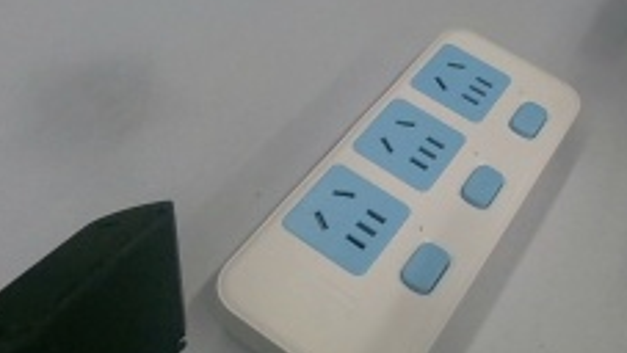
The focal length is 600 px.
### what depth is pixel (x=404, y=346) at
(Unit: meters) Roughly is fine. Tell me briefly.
Seen from the camera, pixel (x=404, y=346) lies at a depth of 0.19 meters.

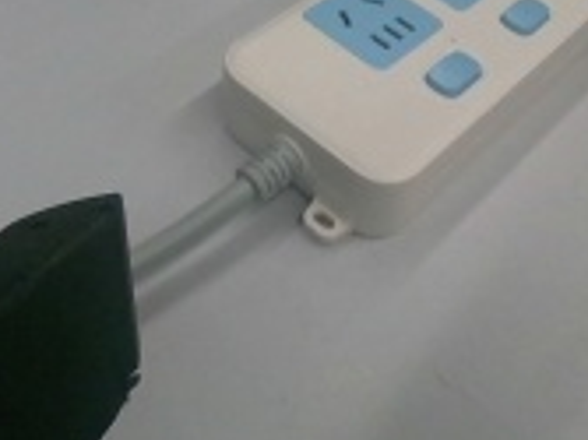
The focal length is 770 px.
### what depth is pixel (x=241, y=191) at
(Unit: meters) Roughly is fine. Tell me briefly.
Seen from the camera, pixel (x=241, y=191) lies at a depth of 0.22 meters.

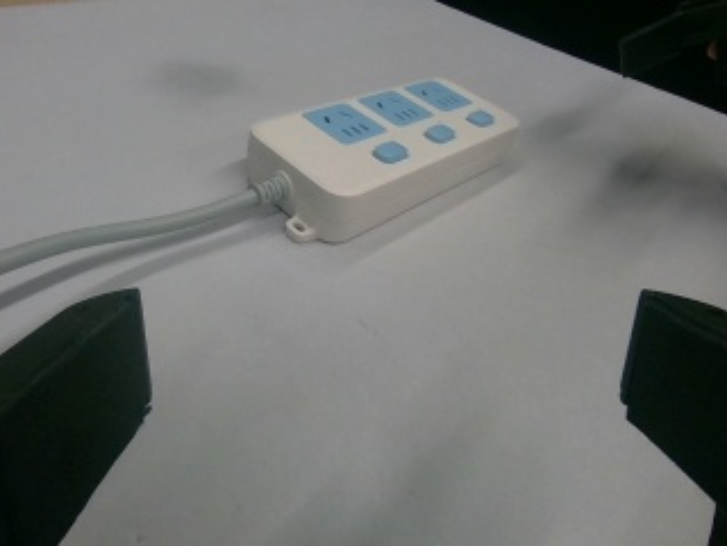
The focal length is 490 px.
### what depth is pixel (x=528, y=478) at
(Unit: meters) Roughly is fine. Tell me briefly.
Seen from the camera, pixel (x=528, y=478) lies at a depth of 0.17 meters.

